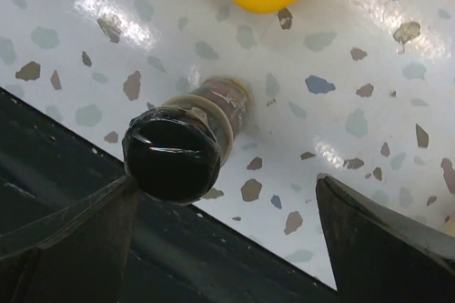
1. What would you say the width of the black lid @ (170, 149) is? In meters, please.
Maybe 0.035 m.
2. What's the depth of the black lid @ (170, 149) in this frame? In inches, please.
Its depth is about 5.2 in.
